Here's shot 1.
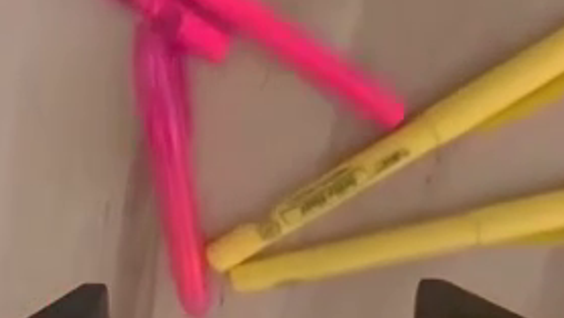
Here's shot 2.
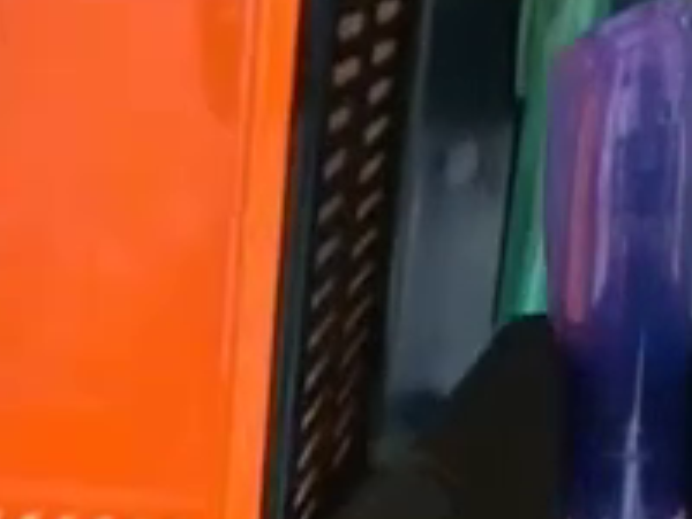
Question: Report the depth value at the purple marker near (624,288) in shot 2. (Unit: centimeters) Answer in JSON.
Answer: {"answer_cm": 9.2}

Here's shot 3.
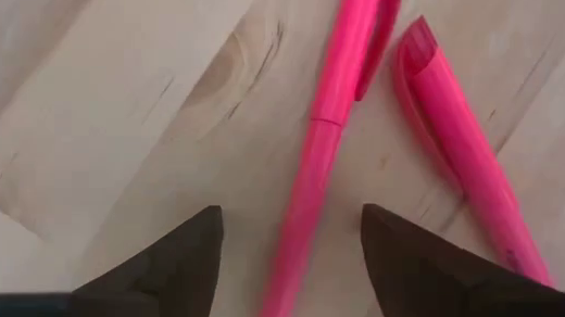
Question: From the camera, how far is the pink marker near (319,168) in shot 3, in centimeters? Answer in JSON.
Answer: {"answer_cm": 10.8}

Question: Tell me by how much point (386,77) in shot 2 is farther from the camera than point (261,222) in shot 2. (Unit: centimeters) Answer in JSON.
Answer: {"answer_cm": 3.1}

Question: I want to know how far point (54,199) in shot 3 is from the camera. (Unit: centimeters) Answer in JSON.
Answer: {"answer_cm": 10.4}

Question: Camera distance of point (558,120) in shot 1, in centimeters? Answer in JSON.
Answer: {"answer_cm": 20.7}

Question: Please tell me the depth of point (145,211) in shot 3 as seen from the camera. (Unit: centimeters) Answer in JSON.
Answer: {"answer_cm": 10.7}

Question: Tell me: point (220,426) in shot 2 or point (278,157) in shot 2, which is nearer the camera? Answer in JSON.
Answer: {"answer": "point (278,157) in shot 2"}

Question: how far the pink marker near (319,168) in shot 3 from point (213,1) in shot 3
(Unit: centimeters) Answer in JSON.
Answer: {"answer_cm": 6.2}

